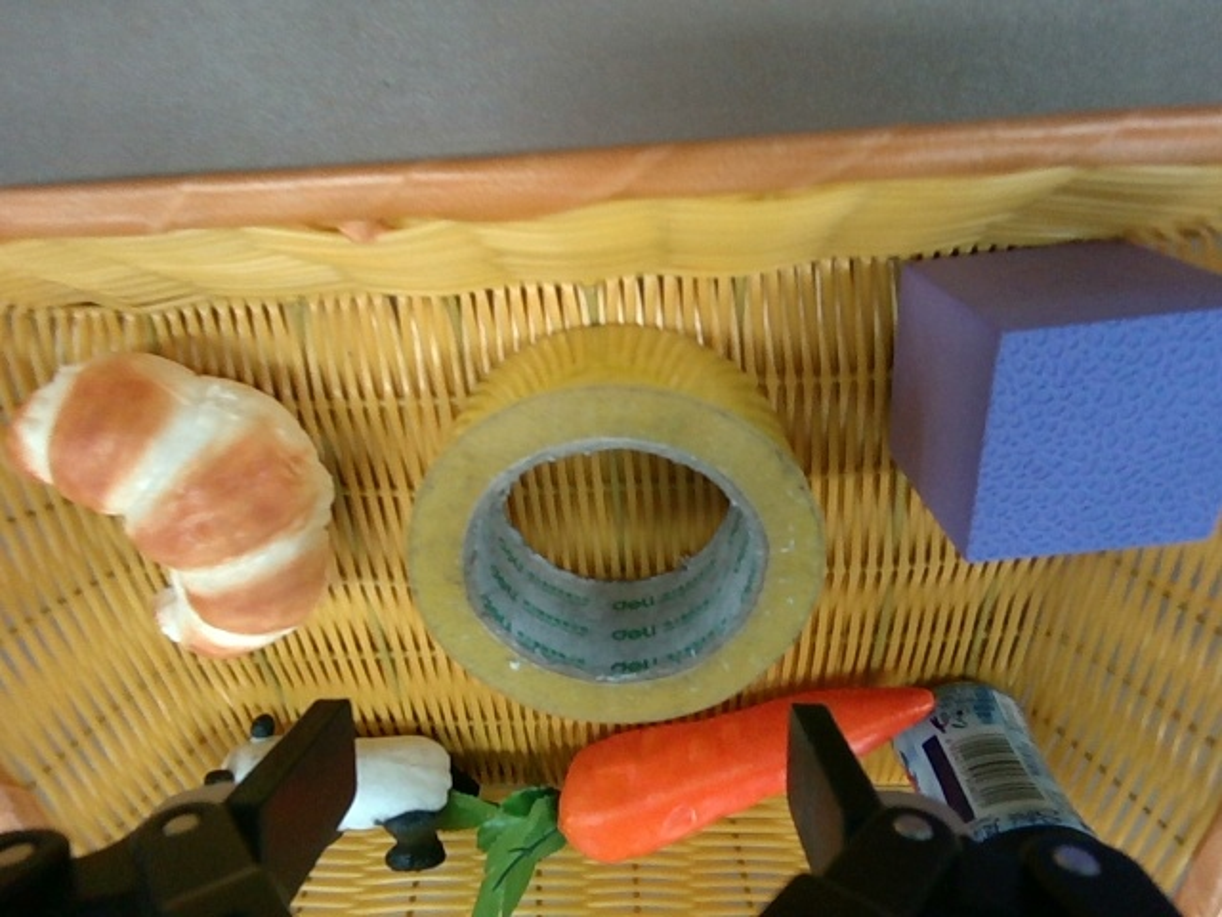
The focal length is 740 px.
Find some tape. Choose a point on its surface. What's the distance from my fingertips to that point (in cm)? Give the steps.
Where the fingertips would meet: pixel (570, 746), depth ~ 16.4 cm
Tape: pixel (604, 650), depth ~ 22.9 cm
Forward = object depth - fingertip depth = 22.9 - 16.4 = 6.5 cm
Right of the fingertips ~ 0.6 cm
Down from the fingertips ~ -0.5 cm
Straight-line distance = sqrt(forward**2 + right**2 + down**2) = sqrt(6.5**2 + 0.6**2 + (-0.5)**2) = 6.5 cm
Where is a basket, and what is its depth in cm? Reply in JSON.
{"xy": [375, 319], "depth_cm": 22.1}
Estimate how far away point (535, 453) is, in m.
0.185
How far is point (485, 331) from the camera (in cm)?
22.1
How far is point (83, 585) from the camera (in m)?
0.249
